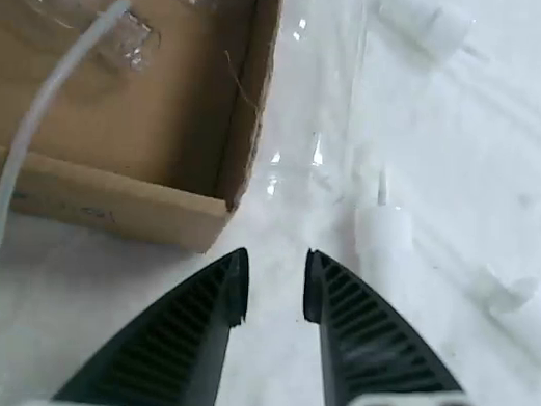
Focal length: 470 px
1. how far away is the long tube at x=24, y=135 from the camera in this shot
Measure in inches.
7.1 inches.
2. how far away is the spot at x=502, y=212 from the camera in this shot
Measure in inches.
8.8 inches.
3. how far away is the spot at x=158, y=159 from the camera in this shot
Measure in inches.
7.5 inches.
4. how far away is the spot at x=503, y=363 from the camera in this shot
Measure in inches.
7.8 inches.
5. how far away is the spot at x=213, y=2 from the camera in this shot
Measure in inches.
8.6 inches.
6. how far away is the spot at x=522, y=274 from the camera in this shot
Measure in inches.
8.5 inches.
